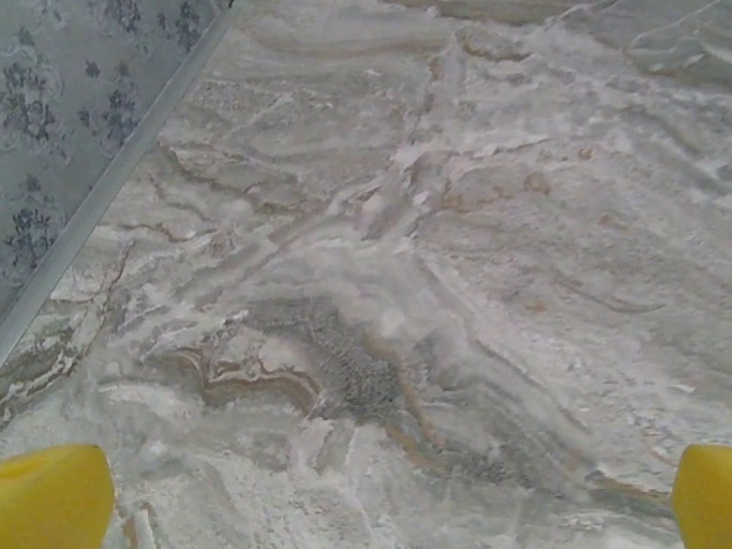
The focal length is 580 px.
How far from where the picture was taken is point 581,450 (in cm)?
22.1

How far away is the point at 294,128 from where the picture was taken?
1.146ft

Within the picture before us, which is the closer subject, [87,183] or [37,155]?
[37,155]

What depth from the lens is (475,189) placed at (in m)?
0.302

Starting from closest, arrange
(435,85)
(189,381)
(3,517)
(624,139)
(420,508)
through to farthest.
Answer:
1. (3,517)
2. (420,508)
3. (189,381)
4. (624,139)
5. (435,85)

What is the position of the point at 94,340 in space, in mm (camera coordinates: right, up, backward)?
(-132, -32, -283)

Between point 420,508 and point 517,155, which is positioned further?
point 517,155

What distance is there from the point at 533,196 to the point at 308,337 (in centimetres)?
13.5

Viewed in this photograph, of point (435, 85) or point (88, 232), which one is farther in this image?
point (435, 85)

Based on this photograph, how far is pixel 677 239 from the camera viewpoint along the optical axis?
267 millimetres

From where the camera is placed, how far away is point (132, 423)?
25.6 centimetres

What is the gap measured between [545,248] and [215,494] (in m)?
0.183

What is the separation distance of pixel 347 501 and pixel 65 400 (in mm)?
142

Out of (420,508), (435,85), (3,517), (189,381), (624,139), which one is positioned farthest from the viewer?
(435,85)

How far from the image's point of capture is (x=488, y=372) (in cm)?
24.5

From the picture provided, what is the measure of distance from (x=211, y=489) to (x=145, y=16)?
14.48 inches

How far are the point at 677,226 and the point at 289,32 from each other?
0.945 feet

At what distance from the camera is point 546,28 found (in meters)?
0.370

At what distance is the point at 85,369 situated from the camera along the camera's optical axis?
27.5 centimetres

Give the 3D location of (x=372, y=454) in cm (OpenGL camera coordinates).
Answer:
(0.3, -7.2, -23.3)

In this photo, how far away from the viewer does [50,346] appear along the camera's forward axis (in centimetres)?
28.5

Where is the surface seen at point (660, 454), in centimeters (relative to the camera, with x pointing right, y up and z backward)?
(11.3, -6.9, -21.6)

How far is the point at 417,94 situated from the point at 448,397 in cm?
19.6
